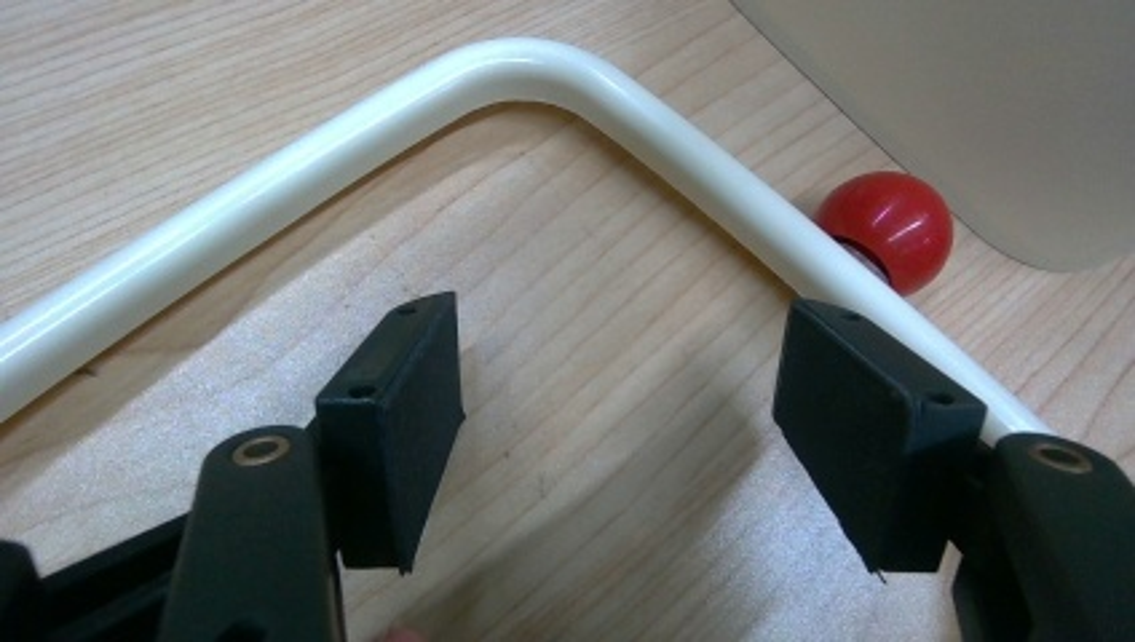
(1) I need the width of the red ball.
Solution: About 2.4 centimeters
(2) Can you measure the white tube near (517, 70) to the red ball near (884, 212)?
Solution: About 7.5 centimeters
